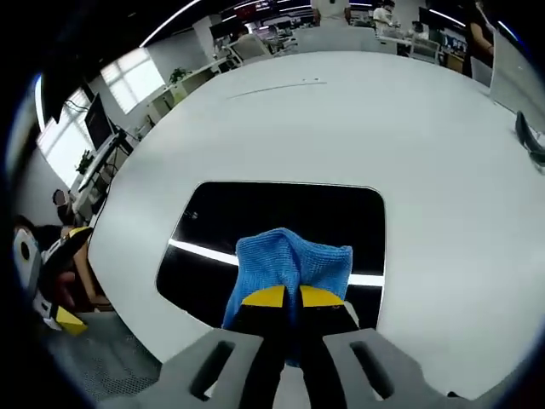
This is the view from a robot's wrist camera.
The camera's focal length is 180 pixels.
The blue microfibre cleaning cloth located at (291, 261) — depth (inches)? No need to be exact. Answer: 4 inches from the camera.
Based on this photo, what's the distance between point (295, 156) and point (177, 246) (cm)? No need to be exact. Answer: Straight line: 18 centimetres.
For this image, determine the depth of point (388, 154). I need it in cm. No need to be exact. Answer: 18 centimetres from the camera.
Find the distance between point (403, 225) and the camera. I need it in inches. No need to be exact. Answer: It's 5 inches away.
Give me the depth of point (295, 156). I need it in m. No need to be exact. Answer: I'd estimate 0.22 metres.
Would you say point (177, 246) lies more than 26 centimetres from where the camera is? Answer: no
